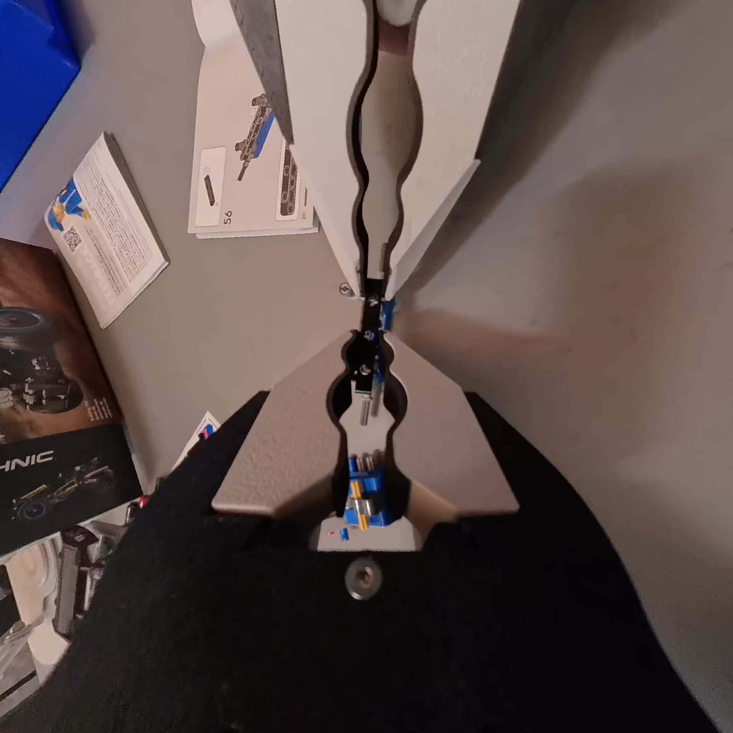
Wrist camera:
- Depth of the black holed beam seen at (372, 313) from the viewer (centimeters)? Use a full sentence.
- From where the picture was taken, the black holed beam seen at (372, 313) is about 14.9 cm away.
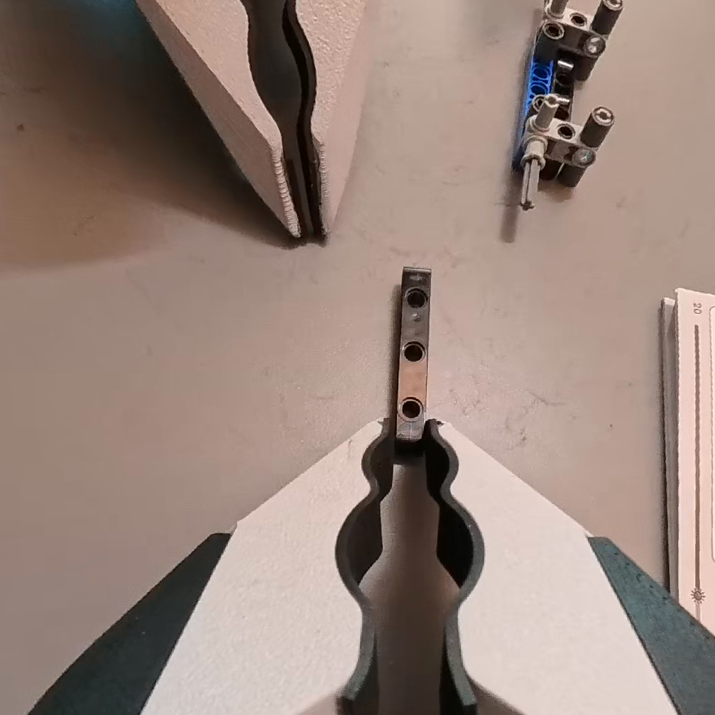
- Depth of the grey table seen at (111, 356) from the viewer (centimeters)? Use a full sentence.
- From where the picture was taken, the grey table seen at (111, 356) is about 15.8 cm away.
